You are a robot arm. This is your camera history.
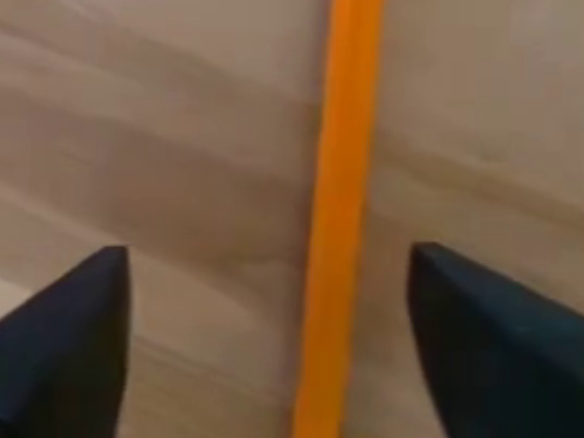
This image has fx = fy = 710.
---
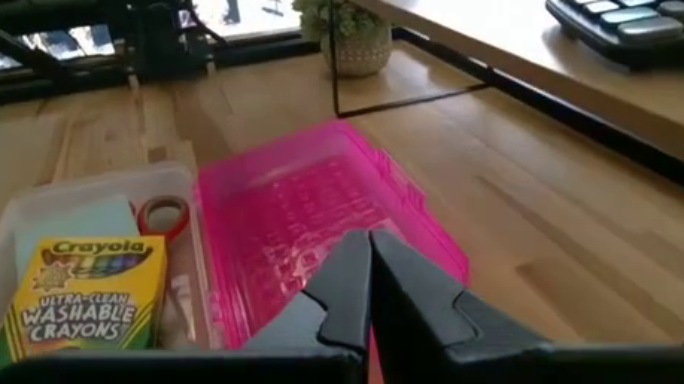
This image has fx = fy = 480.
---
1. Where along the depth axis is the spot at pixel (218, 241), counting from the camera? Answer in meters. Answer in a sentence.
The distance between the lens and the spot at pixel (218, 241) is 0.355 meters.
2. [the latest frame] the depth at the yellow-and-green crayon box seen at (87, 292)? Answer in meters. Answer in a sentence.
From the look of it, the yellow-and-green crayon box seen at (87, 292) is 0.261 meters from the camera.
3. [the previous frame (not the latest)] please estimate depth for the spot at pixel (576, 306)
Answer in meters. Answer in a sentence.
The estimated depth of the spot at pixel (576, 306) from the camera is 0.122 meters.
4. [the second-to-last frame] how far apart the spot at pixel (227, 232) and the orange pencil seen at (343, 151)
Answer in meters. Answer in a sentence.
The spot at pixel (227, 232) and the orange pencil seen at (343, 151) sit about 0.025 meters from each other.
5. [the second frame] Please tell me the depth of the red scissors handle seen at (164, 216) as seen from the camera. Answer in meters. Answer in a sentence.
The z-distance from the camera to the red scissors handle seen at (164, 216) is 0.378 meters.
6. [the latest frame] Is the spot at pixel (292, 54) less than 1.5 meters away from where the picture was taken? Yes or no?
yes
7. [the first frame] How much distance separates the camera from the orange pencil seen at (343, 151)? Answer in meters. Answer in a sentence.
The orange pencil seen at (343, 151) sits 0.118 meters from the camera.
